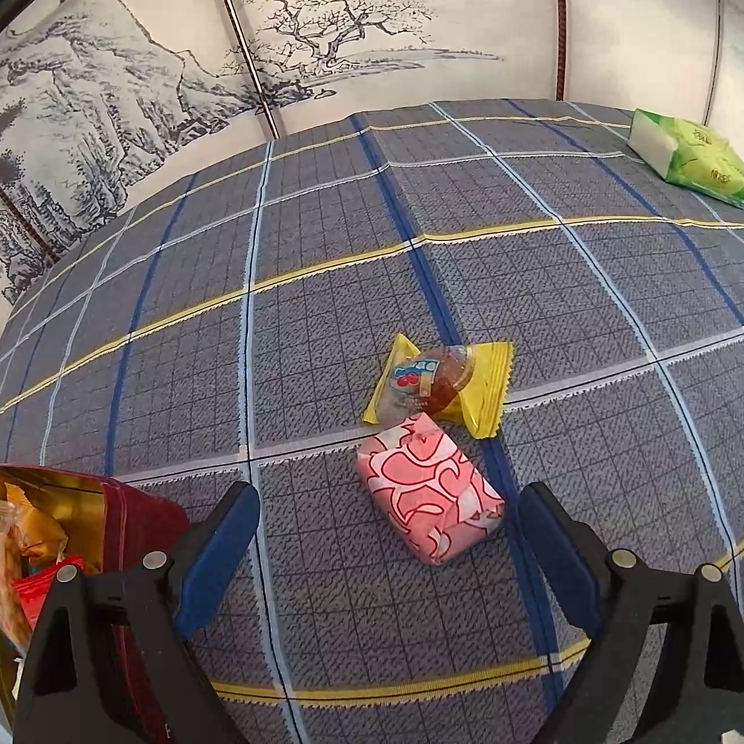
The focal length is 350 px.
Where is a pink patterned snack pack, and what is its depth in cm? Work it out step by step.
Pixel: (434, 497)
Edges: (388, 517), (466, 458)
Apparent size = √((466 − 388)² + (517 − 458)²) = 98 px
Actual size ≈ 3.3 cm
Depth = focal length × actual size ÷ apparent size = 350 × 3.3 ÷ 98 = 11.8 cm
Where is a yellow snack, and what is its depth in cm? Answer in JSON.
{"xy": [453, 383], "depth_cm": 12.8}
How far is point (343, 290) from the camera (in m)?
0.19
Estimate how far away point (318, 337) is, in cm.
17.6
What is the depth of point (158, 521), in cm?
11.9
